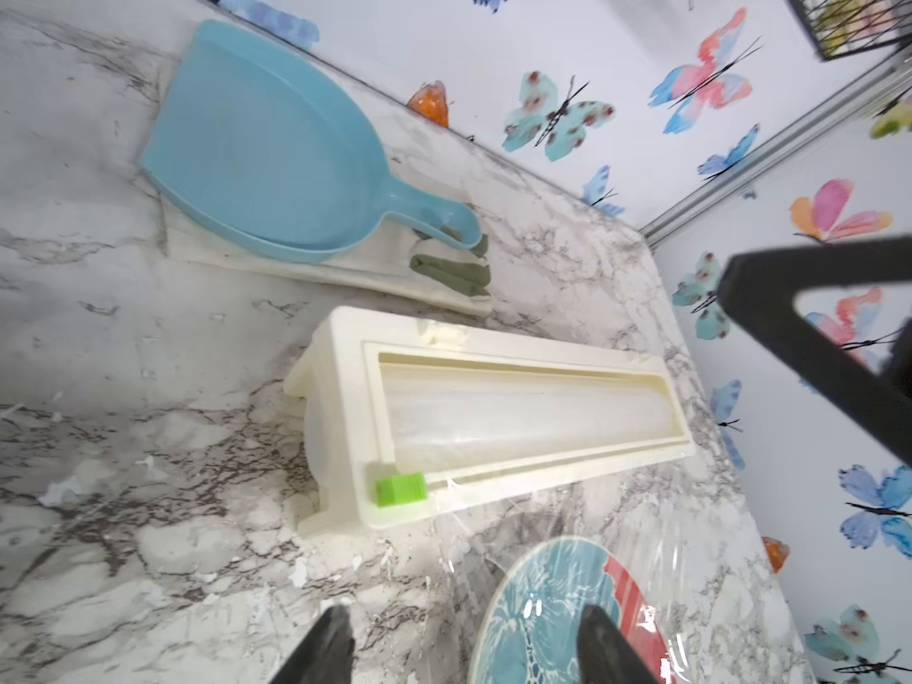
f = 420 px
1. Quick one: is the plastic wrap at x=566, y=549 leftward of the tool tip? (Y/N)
N.
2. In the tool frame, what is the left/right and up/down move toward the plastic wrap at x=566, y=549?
8 cm right / 15 cm down.
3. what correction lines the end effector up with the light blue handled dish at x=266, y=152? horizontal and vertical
12 cm left / 9 cm up.
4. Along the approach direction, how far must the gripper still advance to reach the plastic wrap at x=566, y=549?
Approximately 16 cm.
